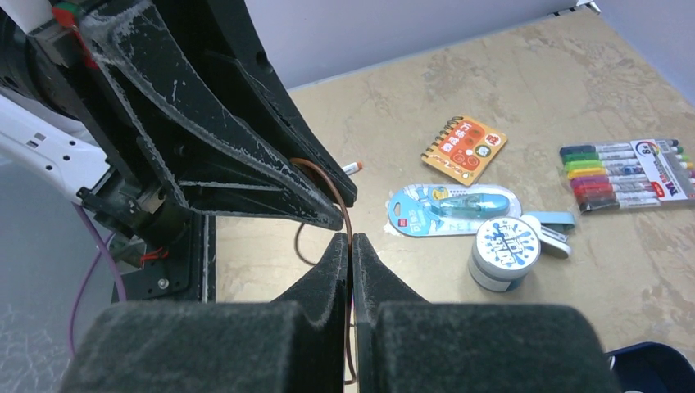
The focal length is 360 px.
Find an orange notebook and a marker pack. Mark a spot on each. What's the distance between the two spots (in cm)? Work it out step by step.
Orange notebook: pixel (469, 142), depth ≈ 51.0 cm
Marker pack: pixel (633, 173), depth ≈ 44.1 cm
Offset across the image ≈ 19.1 cm
Depth offset = 51.0 − 44.1 = 6.9 cm
Distance = √(offset across the image² + depth offset²) = √(19.1² + 6.9²) = 20.3 cm
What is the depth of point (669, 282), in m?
0.383
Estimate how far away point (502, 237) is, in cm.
37.1
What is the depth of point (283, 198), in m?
0.173
